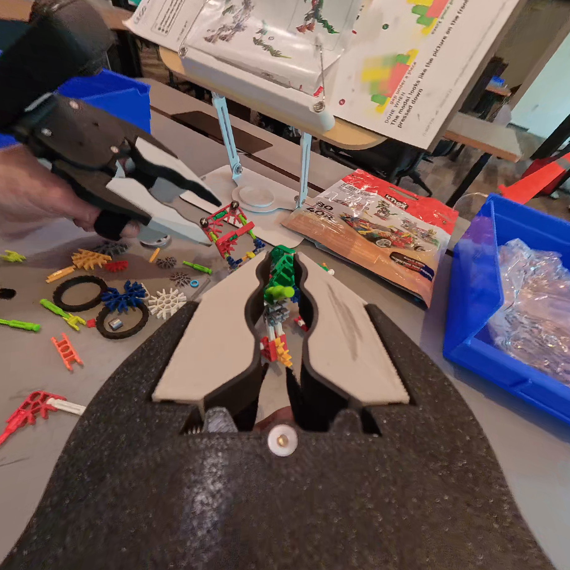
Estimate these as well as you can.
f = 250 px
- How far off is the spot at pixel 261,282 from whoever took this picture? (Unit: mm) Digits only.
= 110
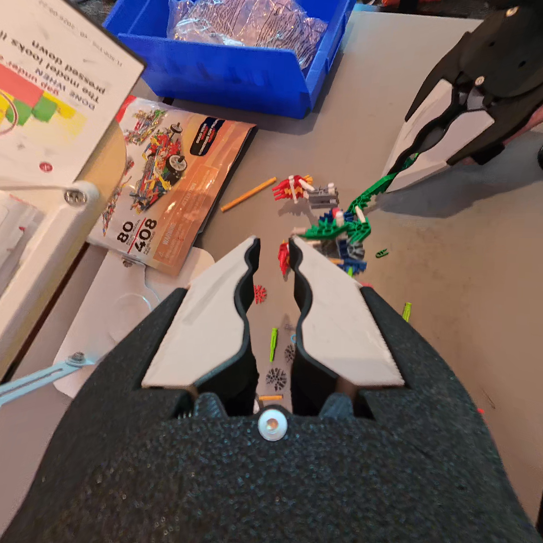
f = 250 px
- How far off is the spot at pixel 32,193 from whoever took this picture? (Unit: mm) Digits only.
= 162
